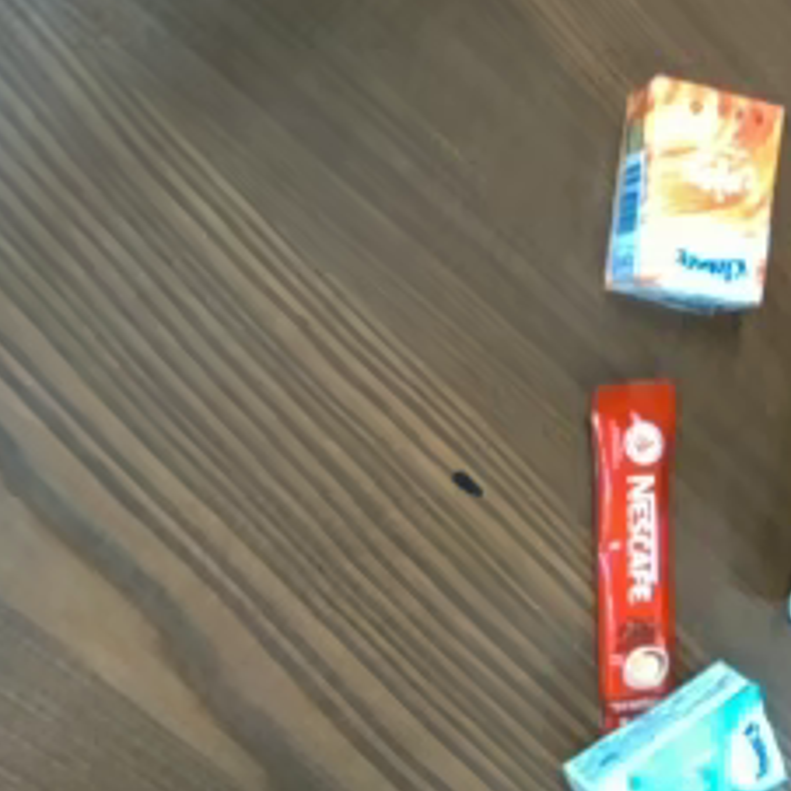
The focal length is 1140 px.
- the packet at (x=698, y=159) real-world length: 3 in
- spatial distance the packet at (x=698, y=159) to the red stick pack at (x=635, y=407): 4 in
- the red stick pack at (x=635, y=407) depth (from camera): 16 in
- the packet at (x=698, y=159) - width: 2 in
